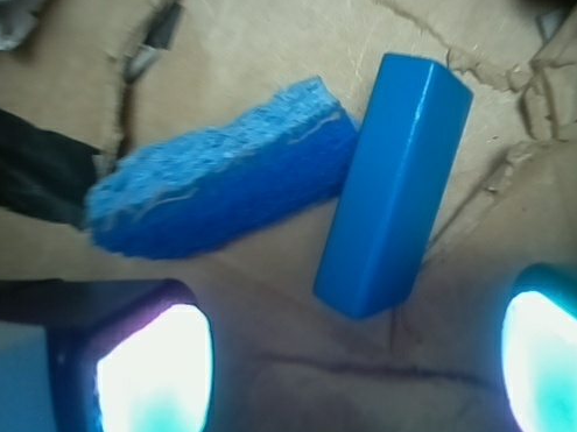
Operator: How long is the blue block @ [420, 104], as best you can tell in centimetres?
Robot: 6 cm
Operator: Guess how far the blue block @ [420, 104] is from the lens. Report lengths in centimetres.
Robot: 9 cm
